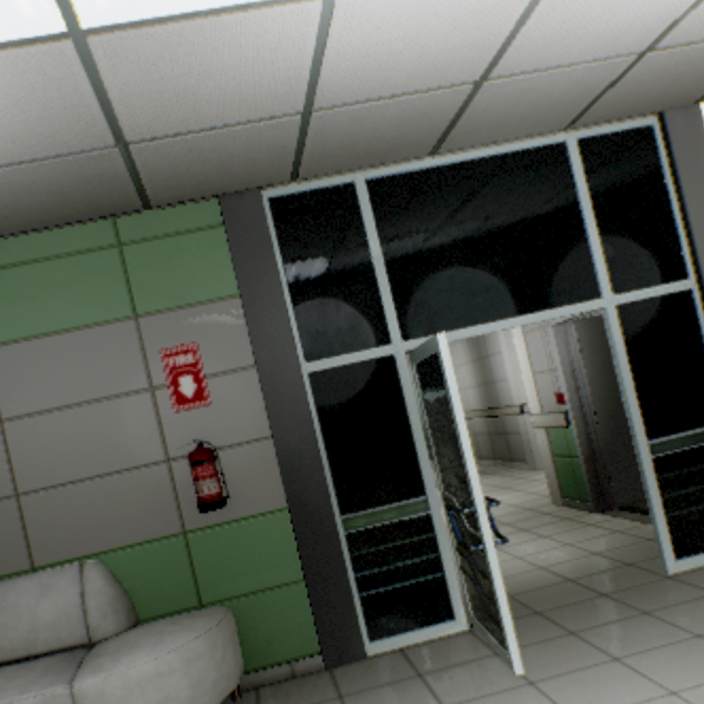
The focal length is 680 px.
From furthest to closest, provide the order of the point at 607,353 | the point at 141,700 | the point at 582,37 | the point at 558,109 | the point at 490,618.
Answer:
1. the point at 607,353
2. the point at 558,109
3. the point at 490,618
4. the point at 582,37
5. the point at 141,700

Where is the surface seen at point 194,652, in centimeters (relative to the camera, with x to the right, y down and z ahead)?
(-92, 173, 372)

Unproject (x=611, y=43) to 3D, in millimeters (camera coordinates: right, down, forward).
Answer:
(1393, -1651, 3943)

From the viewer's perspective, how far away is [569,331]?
24.7 ft

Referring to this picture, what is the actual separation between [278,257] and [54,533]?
239cm

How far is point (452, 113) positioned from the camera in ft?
14.2

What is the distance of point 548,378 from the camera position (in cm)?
790

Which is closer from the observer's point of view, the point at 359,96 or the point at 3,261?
the point at 359,96

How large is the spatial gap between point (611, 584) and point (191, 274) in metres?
3.75

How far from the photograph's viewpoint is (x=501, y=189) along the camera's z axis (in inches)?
201

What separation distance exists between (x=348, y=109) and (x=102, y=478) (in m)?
2.76

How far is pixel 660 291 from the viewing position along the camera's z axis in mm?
5184

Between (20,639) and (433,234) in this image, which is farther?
(433,234)

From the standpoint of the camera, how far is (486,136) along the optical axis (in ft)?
16.0

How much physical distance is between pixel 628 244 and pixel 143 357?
3.60 meters

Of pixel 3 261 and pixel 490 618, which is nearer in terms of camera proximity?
pixel 490 618

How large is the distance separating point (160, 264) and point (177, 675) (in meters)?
2.62

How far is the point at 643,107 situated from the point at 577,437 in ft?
11.7

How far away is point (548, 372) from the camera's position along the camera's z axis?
7867mm

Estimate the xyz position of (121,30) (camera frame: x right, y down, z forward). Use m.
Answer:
(-0.90, -1.23, 2.71)

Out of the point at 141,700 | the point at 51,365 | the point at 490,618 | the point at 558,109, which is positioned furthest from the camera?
the point at 558,109

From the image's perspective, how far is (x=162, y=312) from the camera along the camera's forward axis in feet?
15.0

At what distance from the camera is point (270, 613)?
14.5 feet
